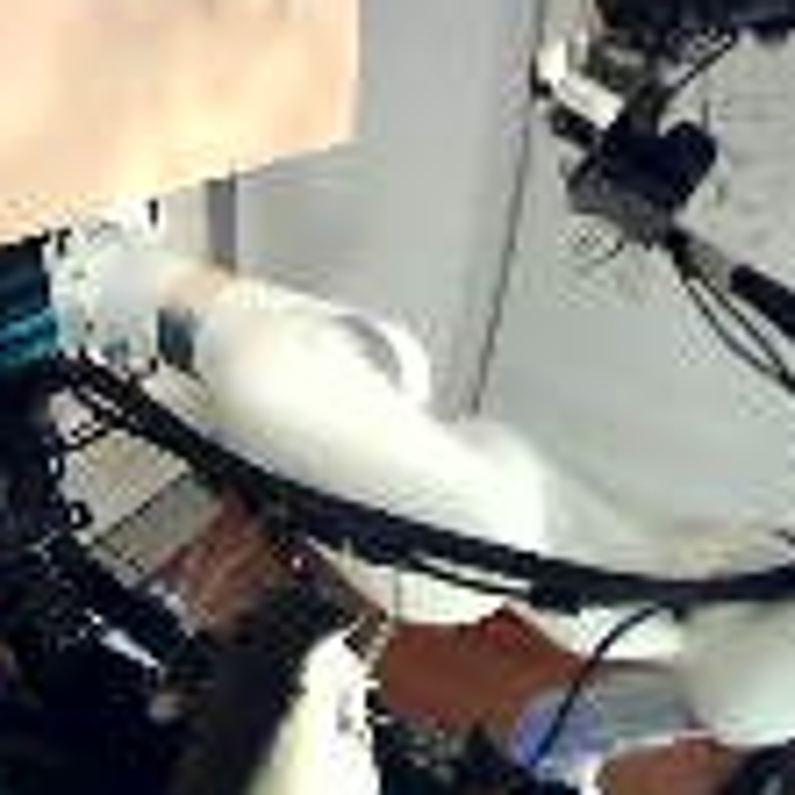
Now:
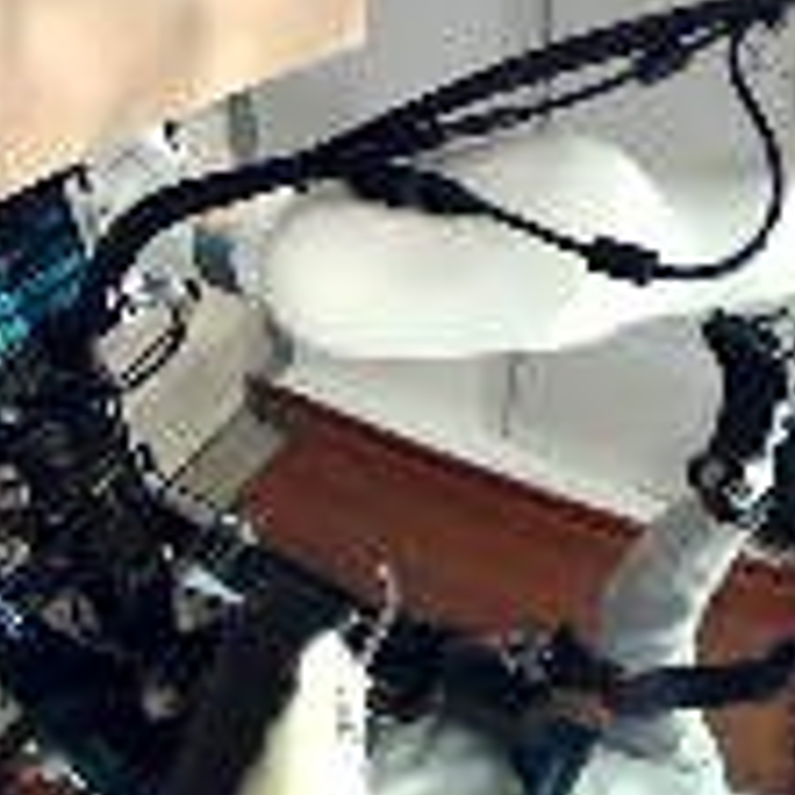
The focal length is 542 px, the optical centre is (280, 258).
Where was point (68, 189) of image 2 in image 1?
[45, 251]
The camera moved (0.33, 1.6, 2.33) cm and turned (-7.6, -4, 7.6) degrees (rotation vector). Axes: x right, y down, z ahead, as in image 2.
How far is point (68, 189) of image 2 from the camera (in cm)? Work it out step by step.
In image 1: (45, 251)
Lens distortion: too large to triangulate
Estimated depth ≈ 44.3 cm
